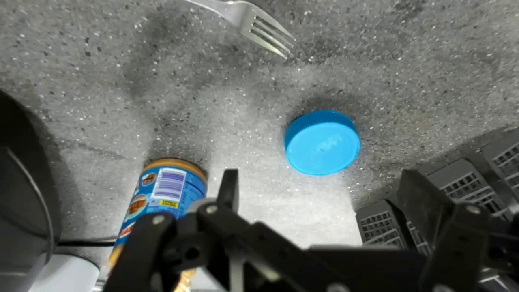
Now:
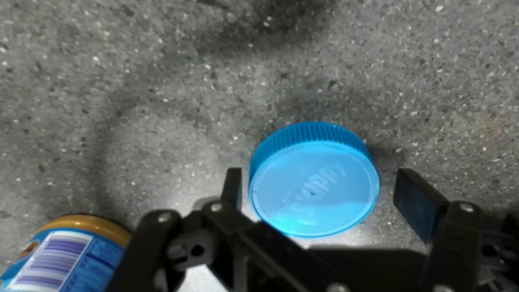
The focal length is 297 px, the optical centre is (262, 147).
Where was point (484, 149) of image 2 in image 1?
[417, 129]
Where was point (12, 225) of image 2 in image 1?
[123, 164]
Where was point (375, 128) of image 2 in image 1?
[360, 115]
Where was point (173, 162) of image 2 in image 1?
[240, 129]
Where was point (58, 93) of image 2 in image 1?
[181, 87]
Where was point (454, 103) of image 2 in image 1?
[403, 104]
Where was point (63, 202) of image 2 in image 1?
[162, 151]
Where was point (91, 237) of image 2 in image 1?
[185, 172]
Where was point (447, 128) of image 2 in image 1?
[399, 117]
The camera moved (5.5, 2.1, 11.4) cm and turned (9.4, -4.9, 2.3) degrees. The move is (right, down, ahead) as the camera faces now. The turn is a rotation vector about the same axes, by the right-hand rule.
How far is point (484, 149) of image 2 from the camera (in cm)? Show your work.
Same point in image 1: (417, 129)
Lens distortion: small
With the camera's turn undone = (417, 129) rotated by (-9.4, 4.9, -2.3) degrees = (451, 171)
Parallax in x = 451 - 484 = -33 px
Pixels from centre = 451 - 262 = 189 px
Depth = (focal length × move right - pixels from centre × move ahead) / parallax = (297 × 5.5 - 189 × 11.4) / (-33) = (1633.5 - 2154.6) / (-33) = -521.1 / (-33) = 15.8 cm
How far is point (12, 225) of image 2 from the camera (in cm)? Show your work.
Same point in image 1: (123, 164)
Lens distortion: small
With the camera's turn undone = (123, 164) rotated by (-9.4, 4.9, -2.3) degrees = (152, 217)
Parallax in x = 152 - 12 = 140 px
Pixels from centre = 152 - 262 = -110 px
Depth = (focal length × move right - pixels from centre × move ahead) / parallax = (297 × 5.5 - (-110) × 11.4) / 140 = (1633.5 - (-1254)) / 140 = 2887.5 / 140 = 20.6 cm
